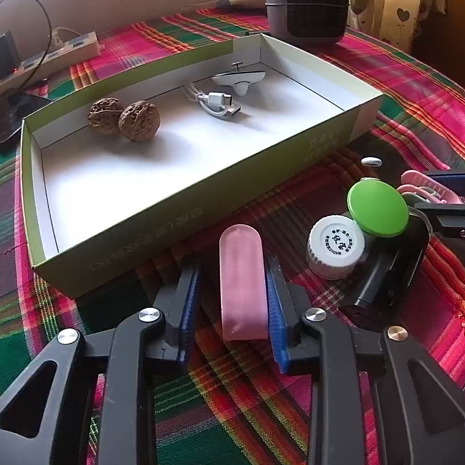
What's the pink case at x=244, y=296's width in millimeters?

18 mm.

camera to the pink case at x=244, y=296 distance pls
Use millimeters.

100 mm.

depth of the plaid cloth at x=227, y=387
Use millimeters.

92 mm.

